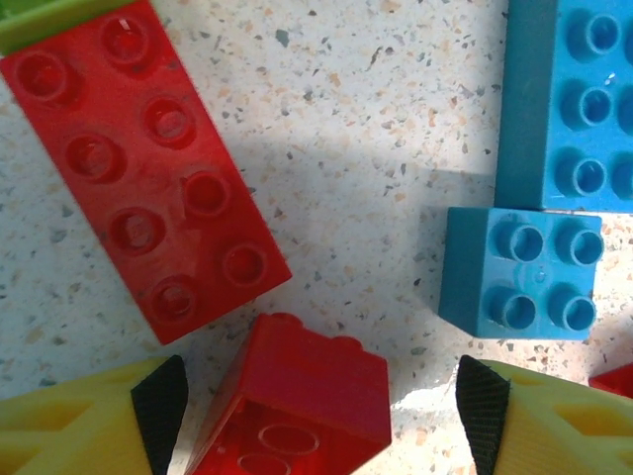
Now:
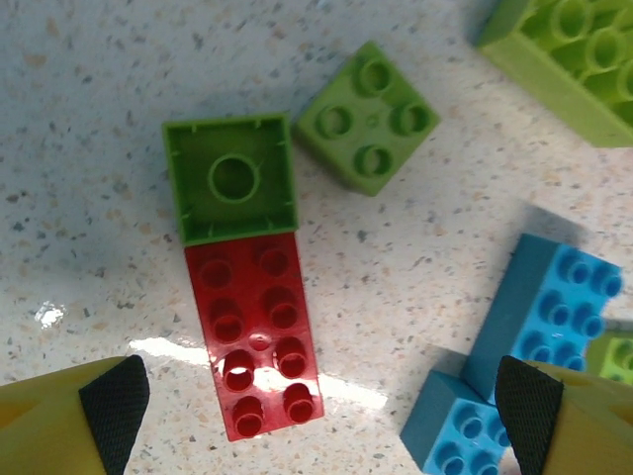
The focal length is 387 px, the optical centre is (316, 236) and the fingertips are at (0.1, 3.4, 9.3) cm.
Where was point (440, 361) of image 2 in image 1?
[459, 192]
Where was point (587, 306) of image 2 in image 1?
out of view
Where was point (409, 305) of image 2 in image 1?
[385, 120]
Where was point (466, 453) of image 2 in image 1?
[533, 293]
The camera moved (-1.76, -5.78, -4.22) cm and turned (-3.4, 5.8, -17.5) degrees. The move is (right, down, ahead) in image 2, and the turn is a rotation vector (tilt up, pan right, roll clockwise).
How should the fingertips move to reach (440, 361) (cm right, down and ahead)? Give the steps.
Match in image 1: (459, 192)
Lens distortion: small
Without the rotation = (459, 192) rotated by (3.4, -5.8, 17.5) degrees = (427, 209)
Disparity in y = 209 - 361 = -152 px
Pixels from centre = 209 - 236 = -27 px
Depth = (focal length × move down - pixels from centre × move ahead) / disparity = (387 × (-5.78) - (-27) × (-4.22)) / (-152) = (-2236.86 - 113.94) / (-152) = -2350.8 / (-152) = 15.5 cm
Right of the camera = (x - centre x) × depth / focal length = (440 - 316) × 15.5 / 387 = 5.0 cm
Down from the camera = (y - centre y) × depth / focal length = (361 - 236) × 15.5 / 387 = 5.0 cm
Offset = (right, down, depth) - fingertips = (5.0, 5.0, 15.5) - (0.1, 3.4, 9.3) = (4.9, 1.6, 6.2) cm
Would closing now pinch that exact spot? no
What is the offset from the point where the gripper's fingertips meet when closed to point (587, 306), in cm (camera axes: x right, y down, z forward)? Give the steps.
Match in image 1: out of view, so can't triangulate
Estimated depth ≈ 14.0 cm
Right of the camera ≈ 10.0 cm
Down from the camera ≈ 2.5 cm
Offset = (right, down, depth) - fingertips = (10.0, 2.5, 14.0) - (0.1, 3.4, 9.3) = (9.9, -0.9, 4.7) cm
Would closing now pinch that exact spot? no
